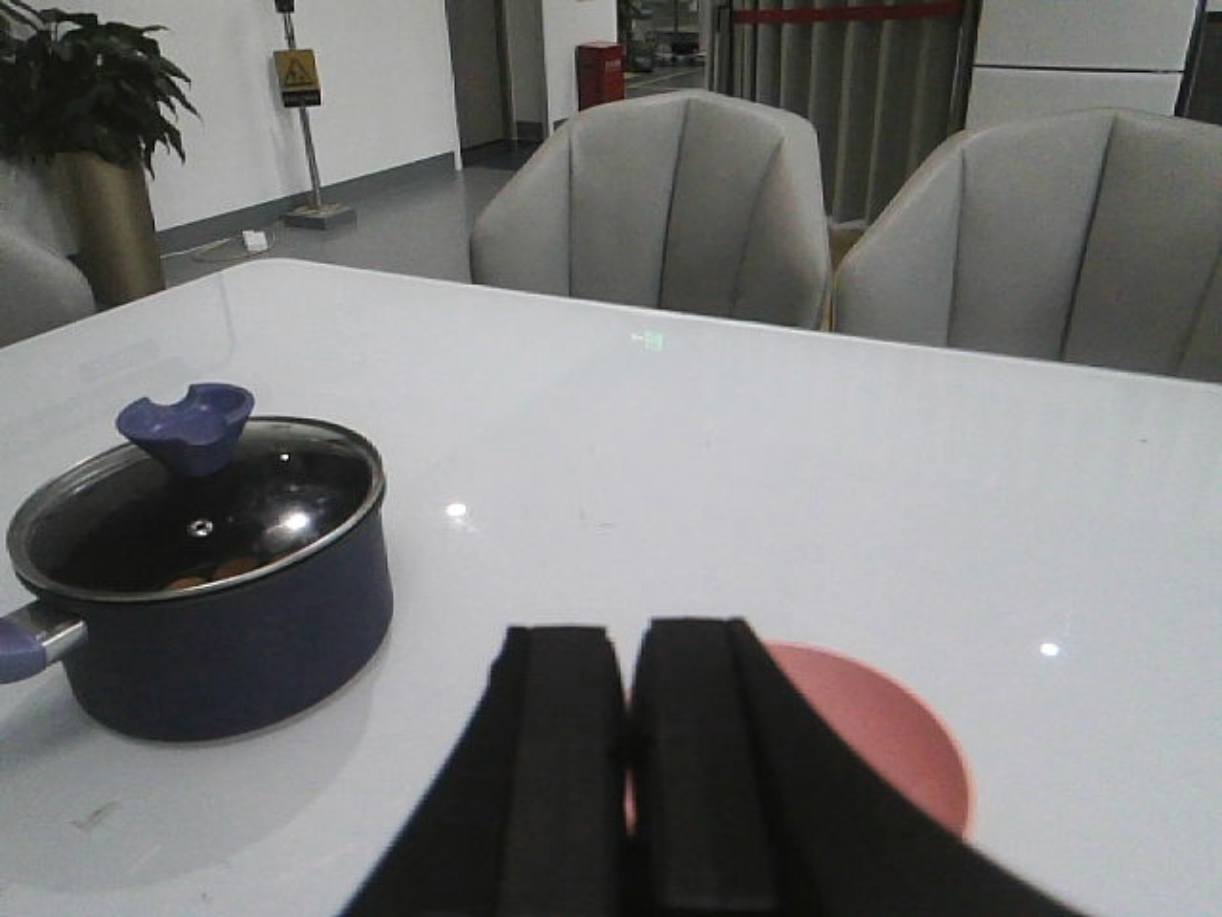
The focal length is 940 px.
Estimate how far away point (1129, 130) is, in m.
1.037
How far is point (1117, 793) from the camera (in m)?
0.404
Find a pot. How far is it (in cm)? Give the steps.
Location: (205, 572)
Opposite edges: (195, 386), (195, 738)
Apparent size = 738 - 386 = 352 px
Actual size ≈ 16.9 cm
Depth = focal length * actual size / apparent size = 940 * 16.9 / 352 = 45.1 cm
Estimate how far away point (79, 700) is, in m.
0.458
